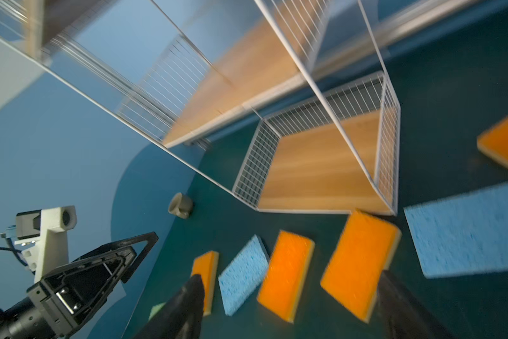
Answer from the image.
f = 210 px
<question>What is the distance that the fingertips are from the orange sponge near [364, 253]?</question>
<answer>239 millimetres</answer>
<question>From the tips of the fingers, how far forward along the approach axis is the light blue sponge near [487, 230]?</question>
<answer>110 millimetres</answer>
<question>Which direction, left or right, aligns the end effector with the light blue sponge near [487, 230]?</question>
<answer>right</answer>
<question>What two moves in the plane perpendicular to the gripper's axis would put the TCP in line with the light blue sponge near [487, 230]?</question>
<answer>right by 218 millimetres, down by 80 millimetres</answer>
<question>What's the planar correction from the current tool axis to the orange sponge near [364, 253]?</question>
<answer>right by 110 millimetres, down by 152 millimetres</answer>
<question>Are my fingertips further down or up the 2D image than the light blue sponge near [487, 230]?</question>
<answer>down</answer>
